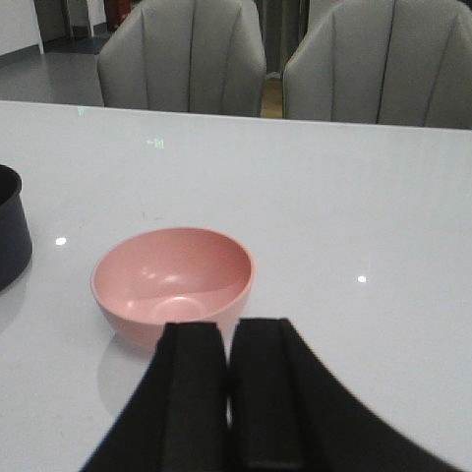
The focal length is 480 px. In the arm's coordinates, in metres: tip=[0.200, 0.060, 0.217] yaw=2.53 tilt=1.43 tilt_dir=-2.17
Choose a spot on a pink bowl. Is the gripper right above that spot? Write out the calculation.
Pink bowl: pixel (172, 274)
Where the gripper would land: (228, 357)
Gap right in the picture ≈ -0.059 m
Gap up in the picture ≈ 0.290 m
Picture right, in the arm's axes = (cos(yaw), sin(yaw)) = (cos(2.53), sin(2.53)) = (-0.819, 0.574)
Picture up, in the arm's axes = (-sin(yaw), cos(yaw)) = (-0.574, -0.819)
Move = gap right × picture right + gap up × picture up = -0.059 × (-0.819, 0.574) + 0.290 × (-0.574, -0.819) = (-0.118, -0.271) m
Goal = tip + move = (0.200, 0.060) + (-0.118, -0.271) = (0.082, -0.211) m
Length of the move = √((-0.118)² + (-0.271)²) = 0.296 m
Lined up (within 0.02 m)? 0.296 ≥ 0.02, so no
